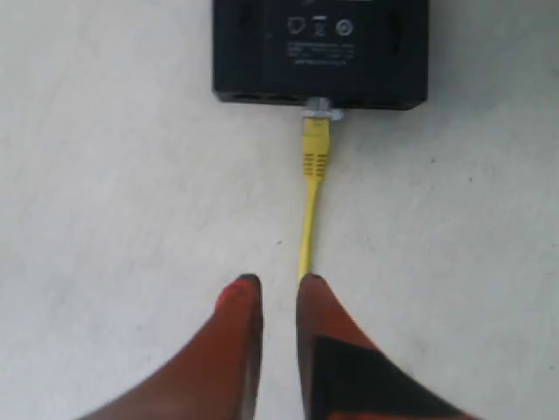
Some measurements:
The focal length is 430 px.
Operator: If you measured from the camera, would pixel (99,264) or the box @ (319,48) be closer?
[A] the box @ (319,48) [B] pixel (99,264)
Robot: A
